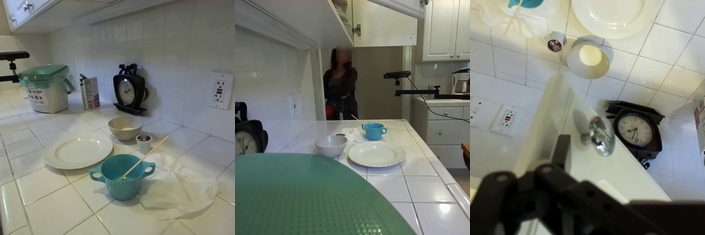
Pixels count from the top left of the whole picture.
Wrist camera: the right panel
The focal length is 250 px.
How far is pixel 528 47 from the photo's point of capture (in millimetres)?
789

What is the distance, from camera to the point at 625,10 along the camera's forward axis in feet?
2.074

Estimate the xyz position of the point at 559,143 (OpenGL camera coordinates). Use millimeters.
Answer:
(-16, -14, -144)

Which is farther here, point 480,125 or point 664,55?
point 480,125

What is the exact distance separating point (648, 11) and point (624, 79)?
0.808 ft

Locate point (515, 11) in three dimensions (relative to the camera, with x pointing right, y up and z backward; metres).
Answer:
(-0.179, 0.266, -0.637)

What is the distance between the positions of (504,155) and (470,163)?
0.297 ft

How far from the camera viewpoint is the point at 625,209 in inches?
3.29

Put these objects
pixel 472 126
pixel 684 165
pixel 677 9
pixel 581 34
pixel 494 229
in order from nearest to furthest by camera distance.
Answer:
pixel 494 229
pixel 677 9
pixel 581 34
pixel 472 126
pixel 684 165

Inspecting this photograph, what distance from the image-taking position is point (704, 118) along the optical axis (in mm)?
786

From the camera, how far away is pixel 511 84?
91.1 cm

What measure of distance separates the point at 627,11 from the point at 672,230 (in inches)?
24.94

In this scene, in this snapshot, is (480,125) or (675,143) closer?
(480,125)

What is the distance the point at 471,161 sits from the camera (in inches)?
28.06

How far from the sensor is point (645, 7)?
2.024 ft

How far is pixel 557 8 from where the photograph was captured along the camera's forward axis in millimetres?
667

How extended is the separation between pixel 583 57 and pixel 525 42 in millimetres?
185
